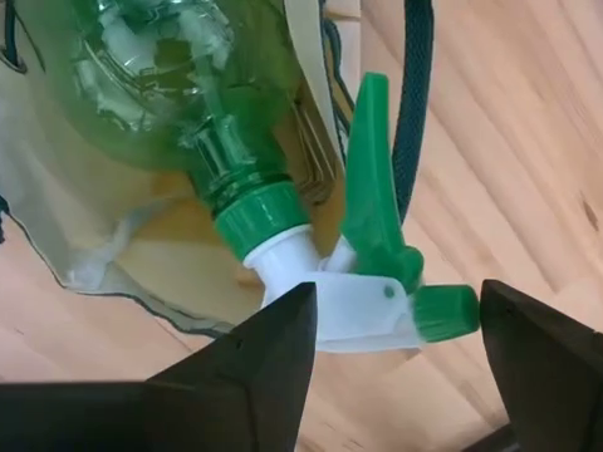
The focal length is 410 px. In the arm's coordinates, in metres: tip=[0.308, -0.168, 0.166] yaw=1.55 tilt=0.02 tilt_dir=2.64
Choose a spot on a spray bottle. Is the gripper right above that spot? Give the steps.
Spray bottle: at (202, 102)
Spot straight below the gripper: (399, 286)
Gap right in the picture: about -0.061 m
Gap up in the picture: about 0.048 m
Picture right, in the arm's axes = (cos(yaw), sin(yaw)) = (cos(1.55), sin(1.55)) = (0.021, 1.000)
Picture up, in the arm's axes = (-sin(yaw), cos(yaw)) = (-1.000, 0.021)
Move = gap right * picture right + gap up * picture up = -0.061 * (0.021, 1.000) + 0.048 * (-1.000, 0.021) = (-0.049, -0.060) m
Target = tip + move = (0.308, -0.168) + (-0.049, -0.060) = (0.259, -0.228) m
Distance to move = sqrt((-0.049)^2 + (-0.060)^2) = 0.077 m
Lined up (within 0.02 m)? 0.077 >= 0.02, so no
